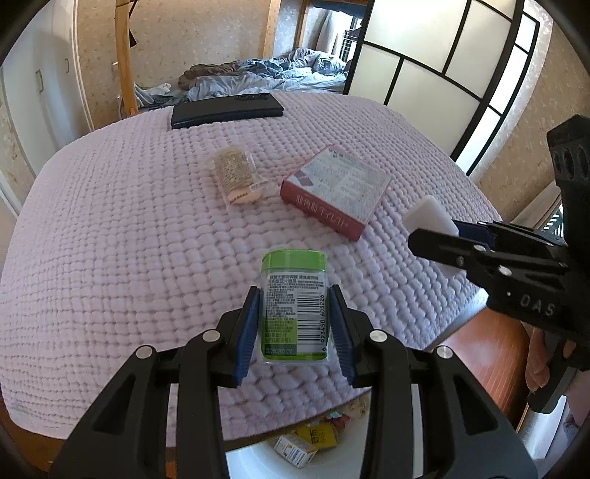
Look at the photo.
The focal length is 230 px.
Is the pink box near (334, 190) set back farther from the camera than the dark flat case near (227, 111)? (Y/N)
N
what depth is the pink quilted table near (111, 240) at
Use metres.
Depth: 0.154 metres.
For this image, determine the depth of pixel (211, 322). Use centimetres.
The depth is 13.5 centimetres.
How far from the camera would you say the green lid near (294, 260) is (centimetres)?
11.4 centimetres from the camera.
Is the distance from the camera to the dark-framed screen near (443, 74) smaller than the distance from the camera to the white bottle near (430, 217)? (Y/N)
N
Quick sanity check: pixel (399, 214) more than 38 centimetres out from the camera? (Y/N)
N
